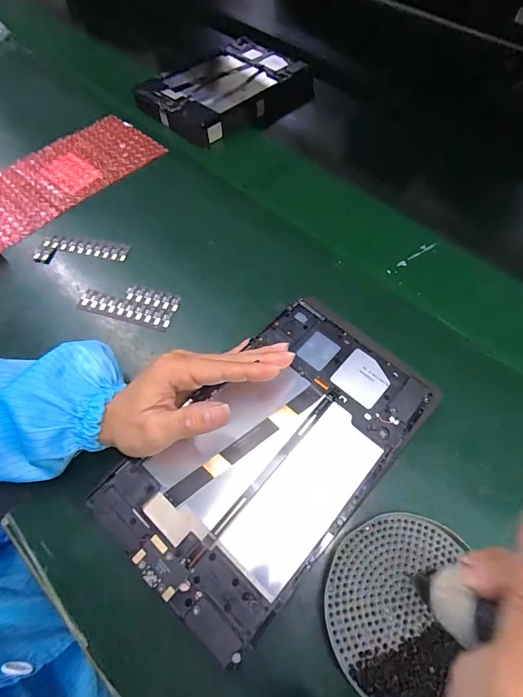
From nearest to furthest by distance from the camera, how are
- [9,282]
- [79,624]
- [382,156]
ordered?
[79,624] < [9,282] < [382,156]

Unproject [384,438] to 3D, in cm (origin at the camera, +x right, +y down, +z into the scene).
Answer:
(9.7, 7.1, 27.6)

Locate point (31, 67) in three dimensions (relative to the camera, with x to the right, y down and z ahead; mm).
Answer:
(-403, -496, 669)

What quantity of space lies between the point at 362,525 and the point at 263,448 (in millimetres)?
93

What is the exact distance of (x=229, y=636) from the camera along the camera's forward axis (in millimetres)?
225

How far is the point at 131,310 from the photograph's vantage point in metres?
0.376

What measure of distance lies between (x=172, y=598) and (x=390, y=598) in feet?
0.486

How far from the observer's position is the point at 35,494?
0.975ft

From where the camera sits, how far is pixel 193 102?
0.522 metres

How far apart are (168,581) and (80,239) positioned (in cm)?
36.1

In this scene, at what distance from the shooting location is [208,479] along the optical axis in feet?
0.900

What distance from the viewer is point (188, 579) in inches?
9.50

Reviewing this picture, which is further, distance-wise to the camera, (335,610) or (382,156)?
(382,156)

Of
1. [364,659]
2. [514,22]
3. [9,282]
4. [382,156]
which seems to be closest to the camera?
[364,659]

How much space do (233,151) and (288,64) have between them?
0.713 ft

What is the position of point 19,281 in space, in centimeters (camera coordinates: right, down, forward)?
(-25.5, -7.1, 40.1)

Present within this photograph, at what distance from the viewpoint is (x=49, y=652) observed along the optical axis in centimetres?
29.5

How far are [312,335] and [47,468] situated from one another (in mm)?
235

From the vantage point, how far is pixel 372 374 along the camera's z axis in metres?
0.305

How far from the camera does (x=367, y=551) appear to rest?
0.258 metres

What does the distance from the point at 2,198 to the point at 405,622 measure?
595 mm

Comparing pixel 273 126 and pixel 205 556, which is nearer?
pixel 205 556

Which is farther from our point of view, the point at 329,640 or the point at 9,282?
the point at 9,282
